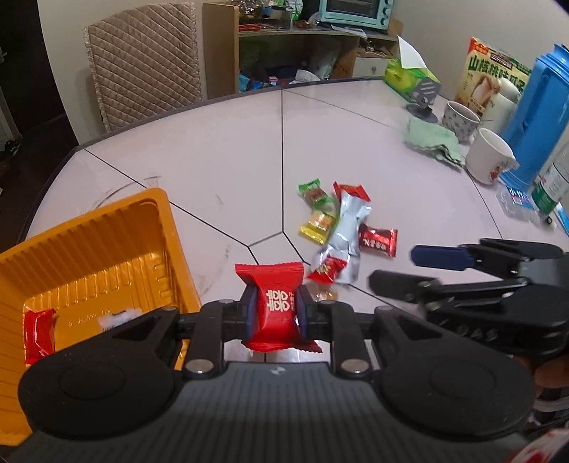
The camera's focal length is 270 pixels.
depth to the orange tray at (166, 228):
0.22 m
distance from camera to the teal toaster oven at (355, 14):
0.92 m
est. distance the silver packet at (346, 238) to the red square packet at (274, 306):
0.16 m
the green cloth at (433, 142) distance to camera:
0.42 m
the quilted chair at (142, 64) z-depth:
0.78 m
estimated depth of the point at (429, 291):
0.13 m
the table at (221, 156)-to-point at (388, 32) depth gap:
0.66 m
